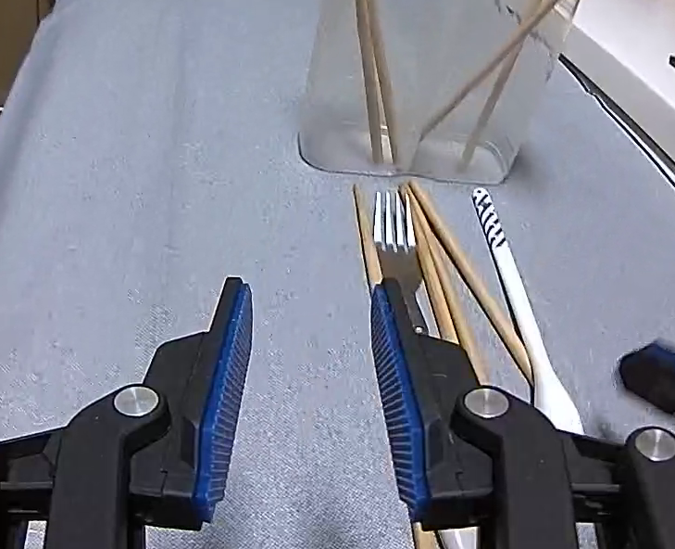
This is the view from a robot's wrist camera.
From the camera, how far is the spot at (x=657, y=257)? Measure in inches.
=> 13.5 inches
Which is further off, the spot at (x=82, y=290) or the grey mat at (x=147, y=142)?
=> the grey mat at (x=147, y=142)
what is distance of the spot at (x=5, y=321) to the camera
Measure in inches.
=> 8.6 inches
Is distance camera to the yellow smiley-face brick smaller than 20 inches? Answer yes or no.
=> can't see any yellow smiley-face brick
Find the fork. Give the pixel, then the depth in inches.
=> (x=394, y=230), 12.3 inches
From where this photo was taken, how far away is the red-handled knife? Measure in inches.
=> can't see any red-handled knife
